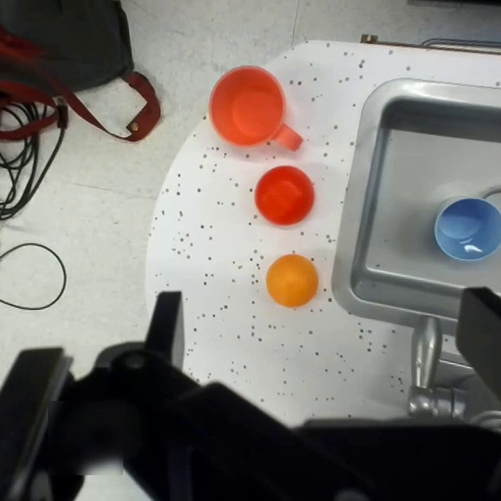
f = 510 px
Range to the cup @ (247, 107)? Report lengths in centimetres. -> approximately 38.5 centimetres
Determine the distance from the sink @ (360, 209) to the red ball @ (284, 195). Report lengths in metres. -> approximately 0.062 metres
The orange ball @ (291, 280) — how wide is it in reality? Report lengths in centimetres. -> approximately 4.2 centimetres
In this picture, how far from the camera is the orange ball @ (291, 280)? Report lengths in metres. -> approximately 0.394 metres
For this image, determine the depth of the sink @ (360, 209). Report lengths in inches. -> approximately 15.9 inches
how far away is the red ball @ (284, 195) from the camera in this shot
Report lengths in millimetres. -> approximately 394 millimetres
